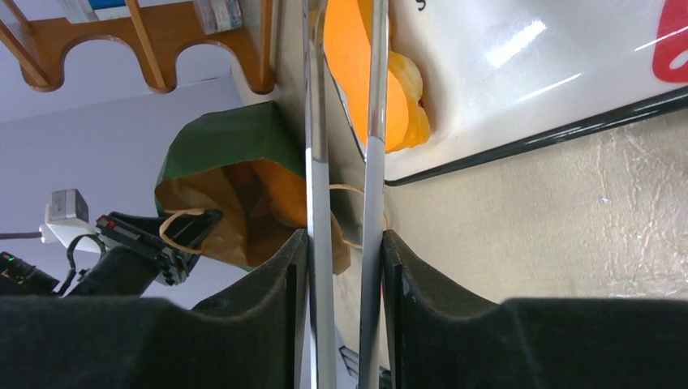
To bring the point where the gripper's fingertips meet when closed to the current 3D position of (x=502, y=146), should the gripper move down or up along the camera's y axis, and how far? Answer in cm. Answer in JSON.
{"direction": "up", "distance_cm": 4.5}

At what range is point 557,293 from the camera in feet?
0.649

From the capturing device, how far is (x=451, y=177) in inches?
9.70

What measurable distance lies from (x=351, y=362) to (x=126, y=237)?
56.8 centimetres

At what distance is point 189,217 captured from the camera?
0.410m

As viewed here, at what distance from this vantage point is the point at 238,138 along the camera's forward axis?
1.359 feet

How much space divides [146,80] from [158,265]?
0.854 feet

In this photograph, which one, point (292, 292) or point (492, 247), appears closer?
point (292, 292)

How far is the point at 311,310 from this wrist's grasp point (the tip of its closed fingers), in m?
0.036

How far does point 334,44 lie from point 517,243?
18.4 cm

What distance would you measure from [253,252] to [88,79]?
0.562 meters

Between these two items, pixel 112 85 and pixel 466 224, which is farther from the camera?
pixel 112 85

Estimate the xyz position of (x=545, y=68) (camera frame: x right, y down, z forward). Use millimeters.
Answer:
(87, -59, 155)

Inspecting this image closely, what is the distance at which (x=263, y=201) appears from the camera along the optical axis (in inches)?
24.45

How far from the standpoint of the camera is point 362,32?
0.741ft

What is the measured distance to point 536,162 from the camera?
0.592 feet

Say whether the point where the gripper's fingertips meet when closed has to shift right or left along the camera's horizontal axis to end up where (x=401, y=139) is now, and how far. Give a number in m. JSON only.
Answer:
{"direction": "right", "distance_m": 0.035}

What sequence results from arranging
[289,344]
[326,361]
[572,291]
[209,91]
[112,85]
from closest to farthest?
[289,344] < [326,361] < [572,291] < [112,85] < [209,91]

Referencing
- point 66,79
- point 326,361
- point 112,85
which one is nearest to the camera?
point 326,361

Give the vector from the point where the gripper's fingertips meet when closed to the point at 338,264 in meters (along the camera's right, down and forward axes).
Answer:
(-0.014, 0.069, 0.307)

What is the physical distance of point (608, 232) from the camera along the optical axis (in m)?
0.159

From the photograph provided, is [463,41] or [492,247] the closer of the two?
[463,41]

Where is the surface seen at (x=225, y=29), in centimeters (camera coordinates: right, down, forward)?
(-18.4, -25.1, 51.4)

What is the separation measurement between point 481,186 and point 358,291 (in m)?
0.364

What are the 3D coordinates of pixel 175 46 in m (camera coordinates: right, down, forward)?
(-0.248, -0.217, 0.492)

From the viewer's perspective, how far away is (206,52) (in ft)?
2.540

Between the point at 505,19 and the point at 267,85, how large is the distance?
0.425m
